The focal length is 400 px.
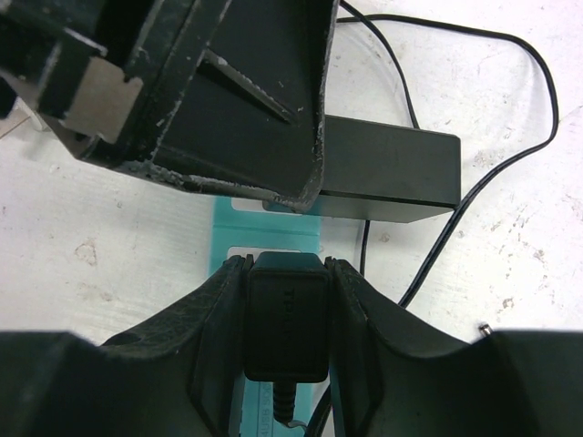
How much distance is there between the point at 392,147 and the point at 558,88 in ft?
0.539

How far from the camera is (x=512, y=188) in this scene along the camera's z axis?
0.736ft

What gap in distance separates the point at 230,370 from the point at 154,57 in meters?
0.084

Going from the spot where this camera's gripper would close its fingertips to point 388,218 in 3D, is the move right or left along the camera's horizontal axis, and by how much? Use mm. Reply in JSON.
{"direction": "right", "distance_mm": 44}

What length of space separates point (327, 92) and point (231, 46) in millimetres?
146

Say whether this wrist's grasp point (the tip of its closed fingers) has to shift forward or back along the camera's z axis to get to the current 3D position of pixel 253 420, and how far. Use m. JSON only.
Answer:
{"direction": "forward", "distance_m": 0.019}

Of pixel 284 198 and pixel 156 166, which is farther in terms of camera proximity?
pixel 284 198

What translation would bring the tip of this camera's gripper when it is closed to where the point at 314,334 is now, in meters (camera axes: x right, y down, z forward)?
(0.008, 0.016, -0.032)

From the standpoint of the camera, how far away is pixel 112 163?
62 mm

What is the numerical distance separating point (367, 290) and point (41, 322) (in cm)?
17.0

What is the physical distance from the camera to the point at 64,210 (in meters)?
0.201

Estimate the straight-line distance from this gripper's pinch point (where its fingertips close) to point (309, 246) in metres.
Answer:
0.045

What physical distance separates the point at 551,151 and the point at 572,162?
0.047ft

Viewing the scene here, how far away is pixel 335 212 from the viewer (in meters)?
0.169

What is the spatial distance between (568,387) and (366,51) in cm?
22.6

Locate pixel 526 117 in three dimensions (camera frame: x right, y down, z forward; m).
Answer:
(0.139, -0.060, 0.231)

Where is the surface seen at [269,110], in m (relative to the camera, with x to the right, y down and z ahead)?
(-0.005, -0.026, 0.097)

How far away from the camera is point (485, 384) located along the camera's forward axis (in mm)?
37

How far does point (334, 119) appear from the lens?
141 mm

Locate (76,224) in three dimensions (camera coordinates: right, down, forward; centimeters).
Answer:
(-10.9, 0.3, 20.0)

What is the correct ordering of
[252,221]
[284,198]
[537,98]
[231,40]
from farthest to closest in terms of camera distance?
[537,98], [252,221], [284,198], [231,40]

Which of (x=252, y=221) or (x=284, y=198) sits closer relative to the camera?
(x=284, y=198)

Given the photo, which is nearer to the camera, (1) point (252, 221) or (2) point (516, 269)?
(1) point (252, 221)

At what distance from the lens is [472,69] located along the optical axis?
232 millimetres

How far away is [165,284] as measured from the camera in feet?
0.658

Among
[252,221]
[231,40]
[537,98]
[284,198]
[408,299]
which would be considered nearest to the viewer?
[231,40]

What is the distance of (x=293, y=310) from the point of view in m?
0.118
